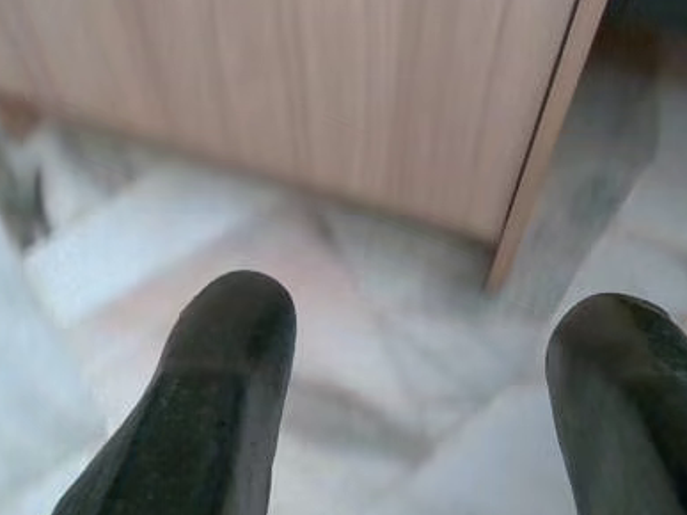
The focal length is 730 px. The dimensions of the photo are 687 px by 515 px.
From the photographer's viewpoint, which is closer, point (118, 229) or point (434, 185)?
point (434, 185)

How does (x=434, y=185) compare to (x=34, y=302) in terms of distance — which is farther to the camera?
(x=34, y=302)

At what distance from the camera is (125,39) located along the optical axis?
25.05 inches

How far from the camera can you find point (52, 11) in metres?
0.641

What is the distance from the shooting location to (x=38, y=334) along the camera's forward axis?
2.355 ft

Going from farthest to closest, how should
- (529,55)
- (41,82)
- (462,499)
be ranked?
1. (41,82)
2. (462,499)
3. (529,55)

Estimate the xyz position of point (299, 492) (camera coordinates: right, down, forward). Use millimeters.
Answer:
(-40, 210, 631)

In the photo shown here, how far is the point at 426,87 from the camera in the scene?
55.6cm

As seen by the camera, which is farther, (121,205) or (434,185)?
(121,205)

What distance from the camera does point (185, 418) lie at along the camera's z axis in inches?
2.62

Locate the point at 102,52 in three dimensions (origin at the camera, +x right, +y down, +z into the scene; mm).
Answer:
(-215, -182, 662)

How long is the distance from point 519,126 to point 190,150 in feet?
1.152

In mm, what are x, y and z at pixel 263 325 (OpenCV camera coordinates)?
(-10, 9, 89)

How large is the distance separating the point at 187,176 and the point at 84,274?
163mm

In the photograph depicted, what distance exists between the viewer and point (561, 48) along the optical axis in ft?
1.597

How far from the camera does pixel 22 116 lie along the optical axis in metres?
0.841

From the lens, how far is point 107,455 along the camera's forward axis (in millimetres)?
65

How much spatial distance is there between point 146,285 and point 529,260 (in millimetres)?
407

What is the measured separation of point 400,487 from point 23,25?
0.536 metres

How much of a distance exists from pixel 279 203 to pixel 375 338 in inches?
7.96

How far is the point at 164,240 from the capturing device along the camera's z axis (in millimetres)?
788

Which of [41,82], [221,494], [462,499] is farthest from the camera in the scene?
[41,82]

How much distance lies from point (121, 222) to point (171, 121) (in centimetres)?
14.8
